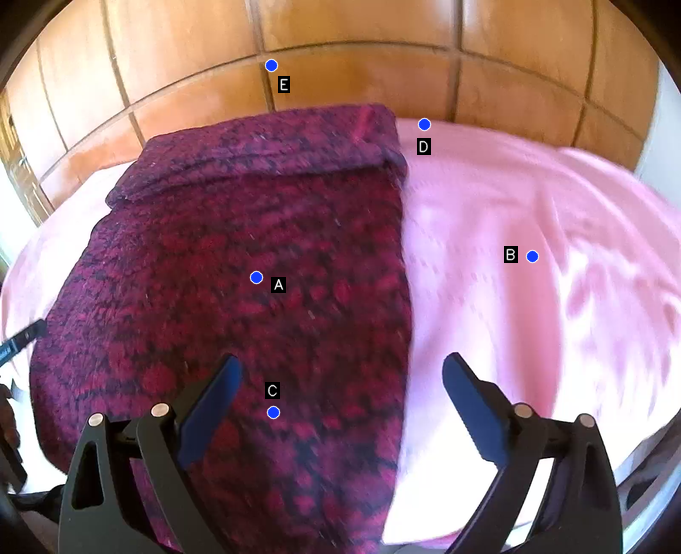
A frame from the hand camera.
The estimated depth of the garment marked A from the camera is 6.5 in.
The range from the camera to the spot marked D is 15.6 in.
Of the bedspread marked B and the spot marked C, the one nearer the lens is the spot marked C.
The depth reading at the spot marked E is 15.5 in.
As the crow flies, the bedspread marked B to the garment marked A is 8.6 in.
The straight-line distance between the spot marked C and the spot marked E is 23.6 in.
